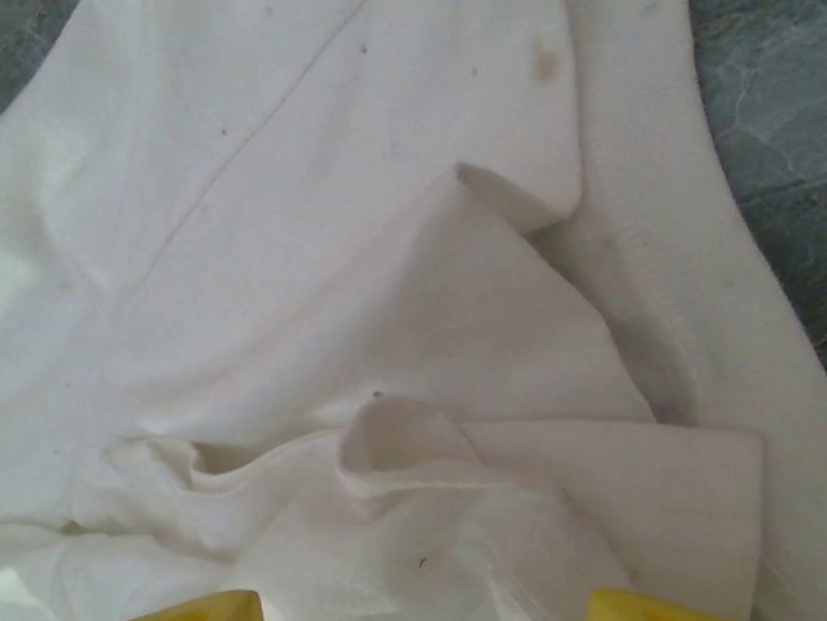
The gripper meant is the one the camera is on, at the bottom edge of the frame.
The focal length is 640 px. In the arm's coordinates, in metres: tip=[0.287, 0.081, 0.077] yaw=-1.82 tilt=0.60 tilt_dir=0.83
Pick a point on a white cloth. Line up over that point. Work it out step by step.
White cloth: pixel (242, 218)
Where the gripper would land: (482, 564)
Gap right in the image ≈ -0.086 m
Gap up in the image ≈ 0.063 m
Image right, in the arm's axes = (cos(yaw), sin(yaw)) = (cos(-1.82), sin(-1.82)) = (-0.247, -0.969)
Image up, in the arm's axes = (-sin(yaw), cos(yaw)) = (0.969, -0.247)
Move = gap right × image right + gap up × image up = -0.086 × (-0.247, -0.969) + 0.063 × (0.969, -0.247) = (0.082, 0.068) m
New position = tip + move = (0.287, 0.081) + (0.082, 0.068) = (0.369, 0.149) m
Length of the move = √(0.082² + 0.068²) = 0.107 m
Lined up before the move (within 0.02 m)? 0.107 ≥ 0.02, so no
